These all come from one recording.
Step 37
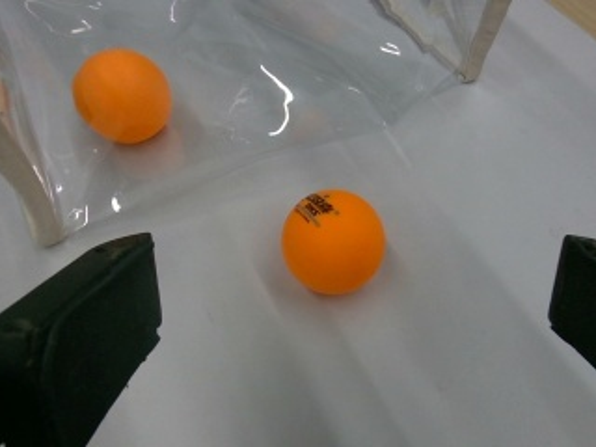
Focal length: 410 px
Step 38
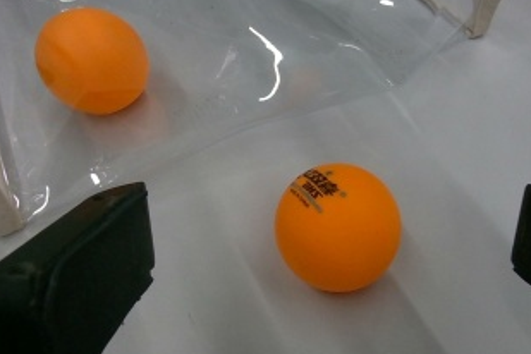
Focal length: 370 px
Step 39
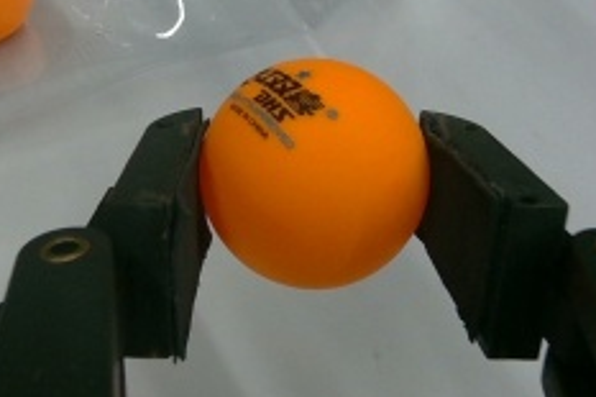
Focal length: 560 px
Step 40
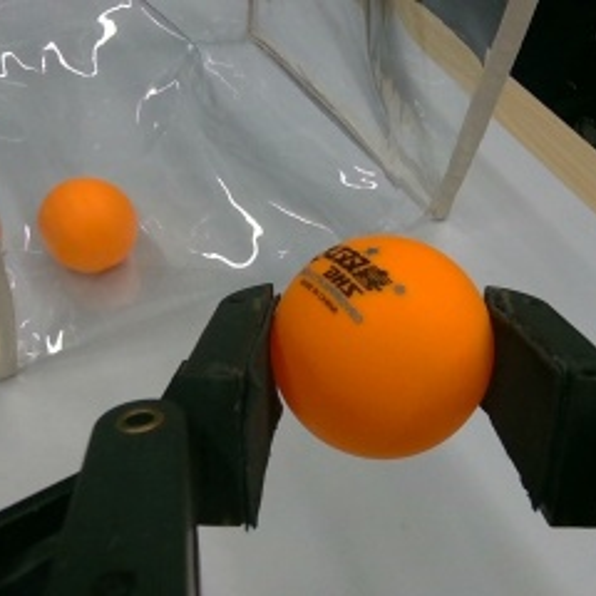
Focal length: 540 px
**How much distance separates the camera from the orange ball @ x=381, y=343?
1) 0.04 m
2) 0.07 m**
2

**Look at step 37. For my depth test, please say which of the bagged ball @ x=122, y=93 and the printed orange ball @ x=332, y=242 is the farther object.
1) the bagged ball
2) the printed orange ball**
1

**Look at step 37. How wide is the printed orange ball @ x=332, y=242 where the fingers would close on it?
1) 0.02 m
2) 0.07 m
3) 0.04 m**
3

